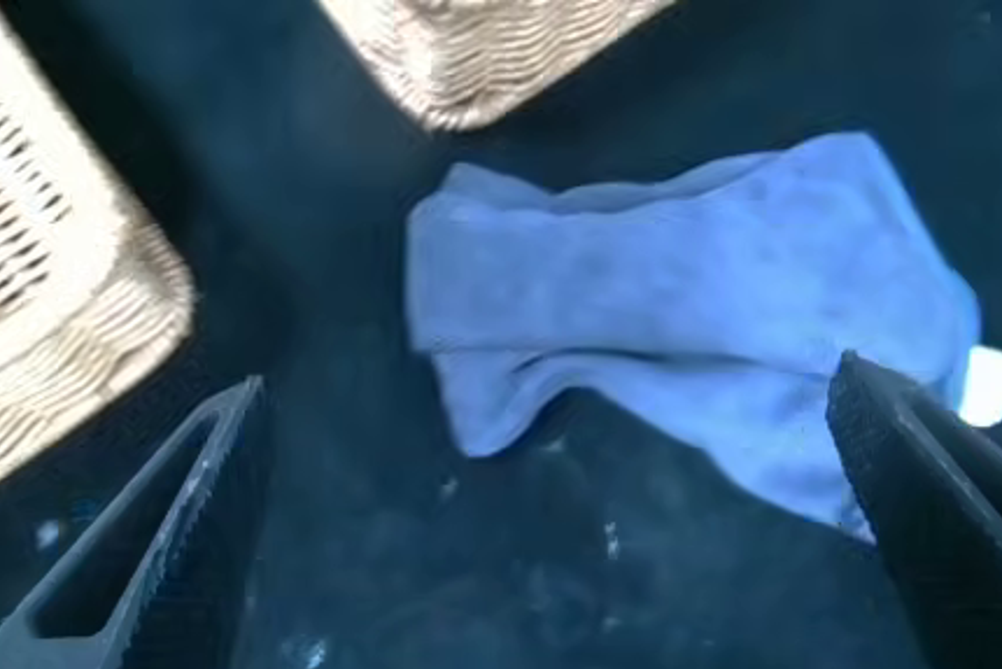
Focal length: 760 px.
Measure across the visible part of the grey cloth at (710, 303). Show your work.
Physical size ≈ 18.4 cm
Edges: (408, 241), (965, 356)
Apparent size = √((965 - 408)² + (356 - 241)²) = 569 px
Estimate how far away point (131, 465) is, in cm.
23.7
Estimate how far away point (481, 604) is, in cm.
24.1
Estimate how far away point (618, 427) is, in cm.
25.4
